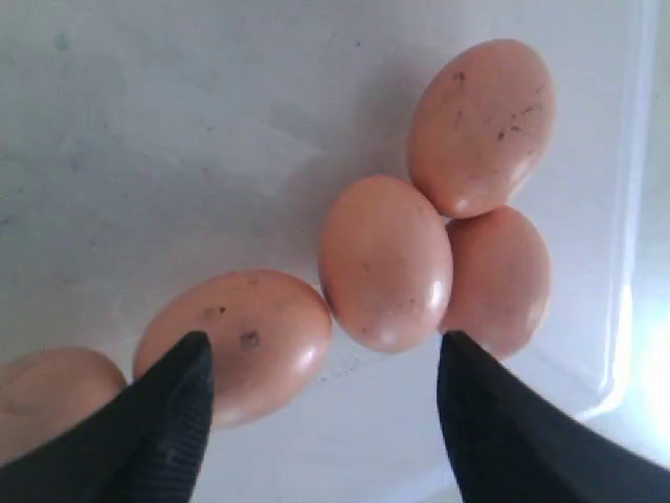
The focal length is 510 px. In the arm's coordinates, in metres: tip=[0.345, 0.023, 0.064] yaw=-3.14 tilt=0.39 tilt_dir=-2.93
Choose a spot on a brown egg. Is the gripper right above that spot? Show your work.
Brown egg: at (485, 115)
Spot straight below the gripper: (295, 320)
Error right in the picture ≈ 0.057 m
Error up in the picture ≈ 0.055 m
Picture right, in the arm's axes = (cos(yaw), sin(yaw)) = (cos(-3.14), sin(-3.14)) = (-1.000, -0.002)
Picture up, in the arm's axes = (-sin(yaw), cos(yaw)) = (0.002, -1.000)
Move = error right × picture right + error up × picture up = 0.057 × (-1.000, -0.002) + 0.055 × (0.002, -1.000) = (-0.057, -0.055) m
New position = tip + move = (0.345, 0.023) + (-0.057, -0.055) = (0.288, -0.032) m
Length of the move = √((-0.057)² + (-0.055)²) = 0.079 m
Lined up (within 0.02 m)? 0.079 ≥ 0.02, so no
